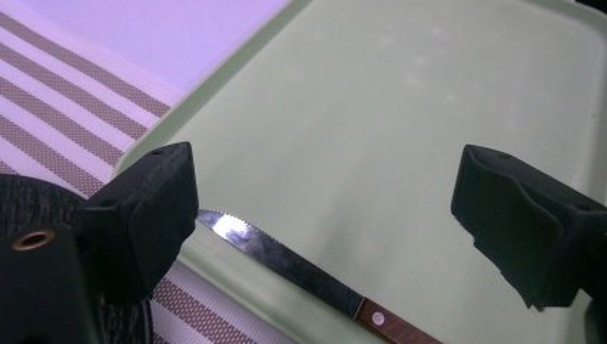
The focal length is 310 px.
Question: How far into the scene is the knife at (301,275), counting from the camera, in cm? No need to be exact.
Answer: 17 centimeters.

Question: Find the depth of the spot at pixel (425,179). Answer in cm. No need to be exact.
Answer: 21 centimeters.

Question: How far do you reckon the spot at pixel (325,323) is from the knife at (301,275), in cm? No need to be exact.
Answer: 3 centimeters.

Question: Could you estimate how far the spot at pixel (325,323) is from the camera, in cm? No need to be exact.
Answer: 16 centimeters.

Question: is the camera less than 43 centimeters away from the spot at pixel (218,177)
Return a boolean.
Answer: True

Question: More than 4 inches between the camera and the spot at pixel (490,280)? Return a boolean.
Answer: True

